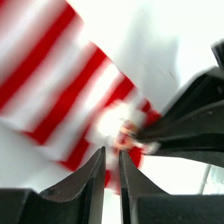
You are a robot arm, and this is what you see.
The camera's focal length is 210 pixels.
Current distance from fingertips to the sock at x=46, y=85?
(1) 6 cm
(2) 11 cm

(1) 6 cm

